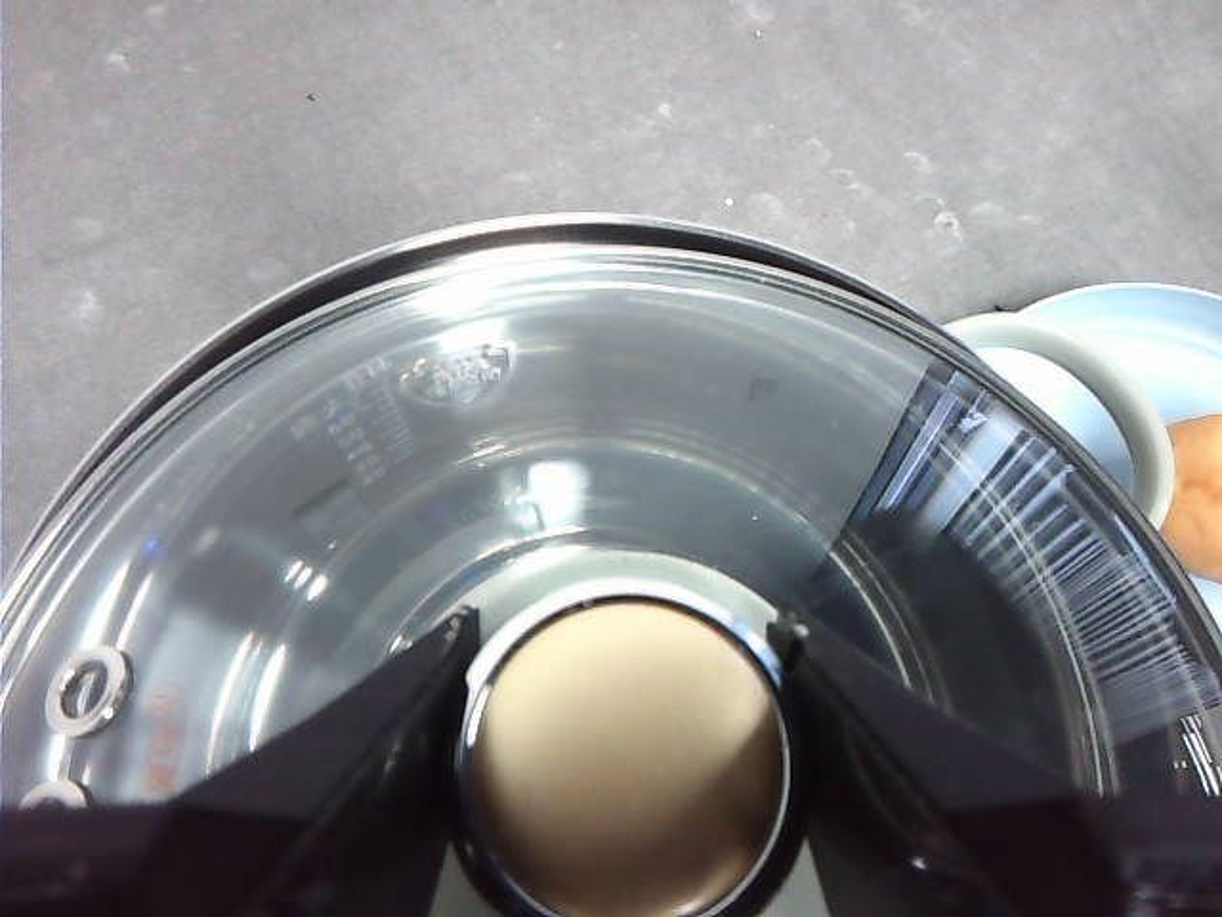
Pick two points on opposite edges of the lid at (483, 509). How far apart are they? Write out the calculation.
Real span ≈ 21.7 cm
Endpoints: (50, 513), (1128, 505)
Apparent span = √((1128 - 50)² + (513 - 505)²) = 1078 px
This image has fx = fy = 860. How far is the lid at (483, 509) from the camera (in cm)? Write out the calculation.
Depth = focal length × real span / apparent span = 860 × 21.7 / 1078 = 17.3 cm
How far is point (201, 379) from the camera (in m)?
0.17
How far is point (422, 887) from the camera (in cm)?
10.2
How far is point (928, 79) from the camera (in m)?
0.40
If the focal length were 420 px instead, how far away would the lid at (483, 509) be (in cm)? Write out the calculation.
Depth = focal length × real span / apparent span = 420 × 21.7 / 1078 = 8.5 cm
